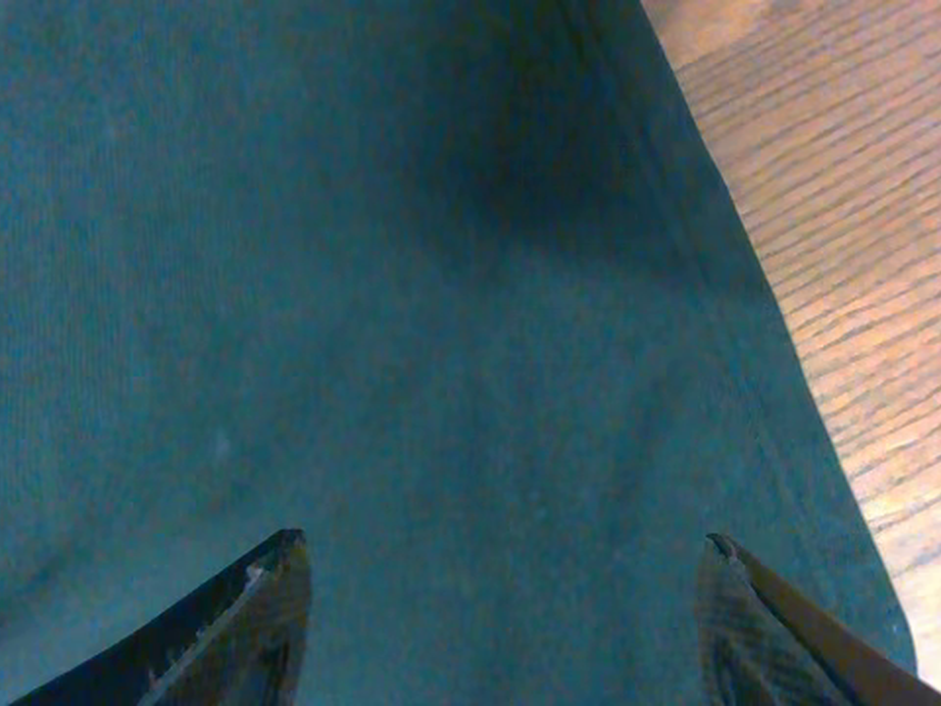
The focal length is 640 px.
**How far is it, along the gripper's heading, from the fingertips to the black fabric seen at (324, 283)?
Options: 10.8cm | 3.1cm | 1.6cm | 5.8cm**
10.8cm

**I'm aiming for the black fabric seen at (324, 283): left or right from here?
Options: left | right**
left

